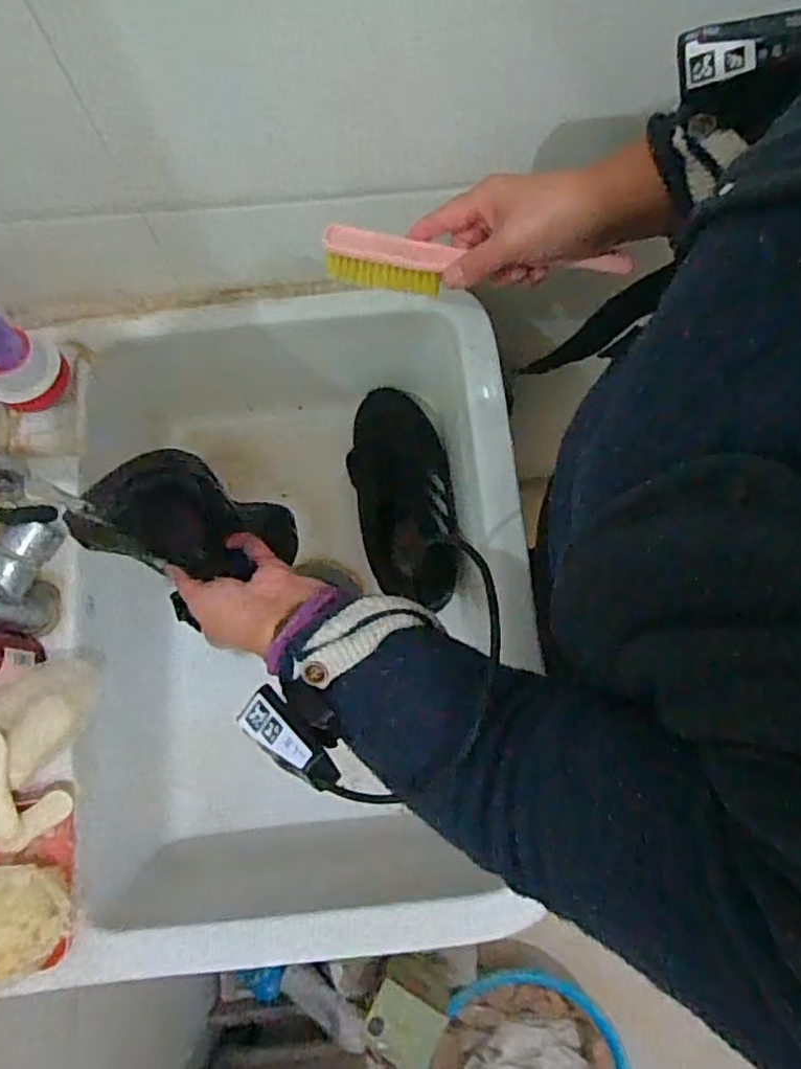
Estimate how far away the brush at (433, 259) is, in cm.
49.8
